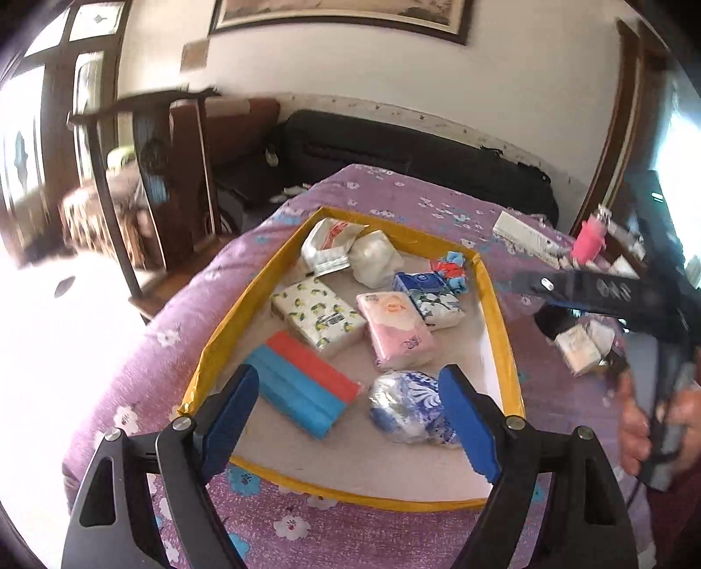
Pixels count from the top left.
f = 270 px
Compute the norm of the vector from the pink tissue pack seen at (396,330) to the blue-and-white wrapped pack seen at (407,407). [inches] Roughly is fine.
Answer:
3
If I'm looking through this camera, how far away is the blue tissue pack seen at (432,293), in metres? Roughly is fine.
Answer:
0.27
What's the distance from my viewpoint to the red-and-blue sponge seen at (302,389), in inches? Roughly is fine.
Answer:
7
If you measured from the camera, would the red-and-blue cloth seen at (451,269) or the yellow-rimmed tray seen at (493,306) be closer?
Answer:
yellow-rimmed tray
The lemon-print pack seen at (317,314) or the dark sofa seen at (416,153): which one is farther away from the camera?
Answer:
dark sofa
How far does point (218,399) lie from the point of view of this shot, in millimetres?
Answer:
82
